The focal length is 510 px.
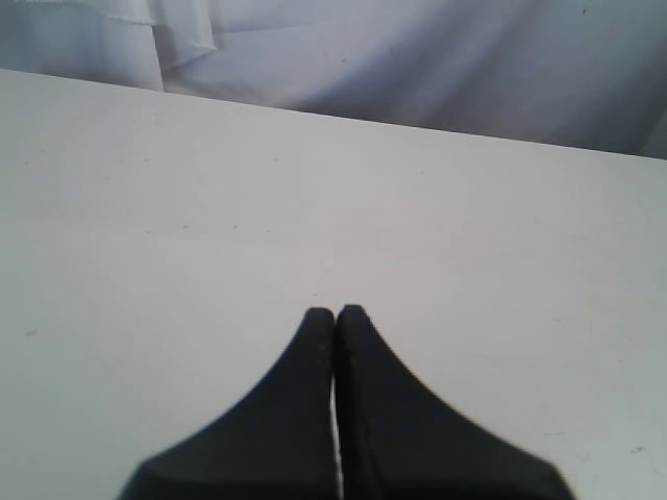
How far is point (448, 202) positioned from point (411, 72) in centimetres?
38.9

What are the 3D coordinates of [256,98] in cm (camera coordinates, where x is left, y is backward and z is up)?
(12.7, -87.6, 21.9)

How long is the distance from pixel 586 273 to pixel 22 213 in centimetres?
48.8

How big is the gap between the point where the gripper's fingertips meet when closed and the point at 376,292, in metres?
0.28

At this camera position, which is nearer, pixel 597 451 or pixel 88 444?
pixel 88 444

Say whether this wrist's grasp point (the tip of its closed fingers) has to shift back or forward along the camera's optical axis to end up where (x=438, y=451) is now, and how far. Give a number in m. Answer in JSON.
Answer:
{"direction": "back", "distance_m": 0.059}

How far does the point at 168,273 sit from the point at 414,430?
358 mm

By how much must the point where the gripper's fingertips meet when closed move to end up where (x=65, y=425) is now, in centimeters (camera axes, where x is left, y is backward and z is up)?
(14.9, -16.8, -7.8)

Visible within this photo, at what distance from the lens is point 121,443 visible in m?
0.28

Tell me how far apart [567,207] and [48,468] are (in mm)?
495

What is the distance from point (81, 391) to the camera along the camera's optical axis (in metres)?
0.31

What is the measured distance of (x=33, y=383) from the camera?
30.7 centimetres

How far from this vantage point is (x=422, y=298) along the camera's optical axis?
0.40 m

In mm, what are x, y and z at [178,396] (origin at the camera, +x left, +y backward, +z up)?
(91, -309, -101)

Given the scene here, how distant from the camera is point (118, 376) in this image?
0.32m

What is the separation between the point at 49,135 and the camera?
565mm

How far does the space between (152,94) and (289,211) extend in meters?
0.33

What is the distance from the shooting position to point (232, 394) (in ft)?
1.03

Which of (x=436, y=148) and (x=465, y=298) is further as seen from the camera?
(x=436, y=148)

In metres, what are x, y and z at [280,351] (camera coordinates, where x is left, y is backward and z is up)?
(0.034, -0.343, -0.083)

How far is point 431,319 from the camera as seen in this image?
0.38 m

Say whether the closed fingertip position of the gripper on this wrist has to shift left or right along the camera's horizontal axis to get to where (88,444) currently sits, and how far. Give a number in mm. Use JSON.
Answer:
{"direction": "left", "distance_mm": 133}

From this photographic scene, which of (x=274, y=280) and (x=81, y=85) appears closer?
(x=274, y=280)

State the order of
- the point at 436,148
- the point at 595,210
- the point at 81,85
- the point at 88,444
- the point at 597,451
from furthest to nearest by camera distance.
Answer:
1. the point at 81,85
2. the point at 436,148
3. the point at 595,210
4. the point at 597,451
5. the point at 88,444

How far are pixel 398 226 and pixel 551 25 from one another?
1.723ft

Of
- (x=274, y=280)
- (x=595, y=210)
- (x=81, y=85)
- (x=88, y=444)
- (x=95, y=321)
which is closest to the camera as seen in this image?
(x=88, y=444)

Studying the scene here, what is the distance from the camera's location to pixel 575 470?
294mm
